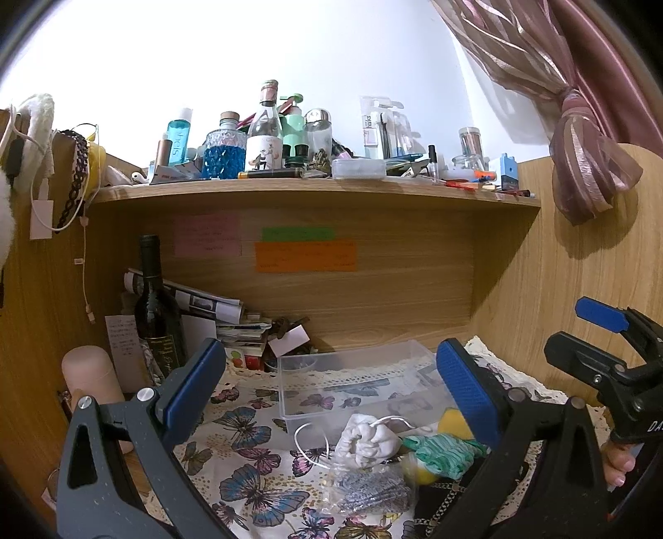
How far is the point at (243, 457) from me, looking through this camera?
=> approx. 237 millimetres
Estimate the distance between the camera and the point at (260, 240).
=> approx. 495 millimetres
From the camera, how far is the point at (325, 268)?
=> approx. 525 millimetres
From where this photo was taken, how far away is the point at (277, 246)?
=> approx. 502 millimetres
